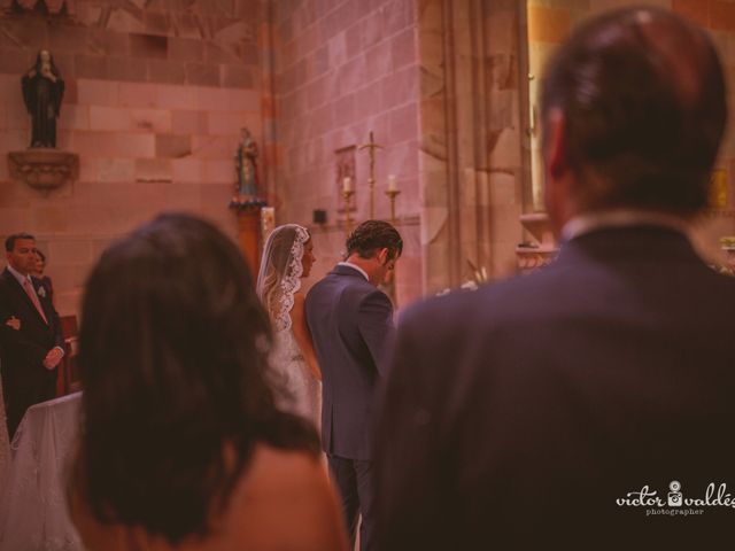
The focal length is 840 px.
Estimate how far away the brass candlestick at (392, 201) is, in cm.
765.0
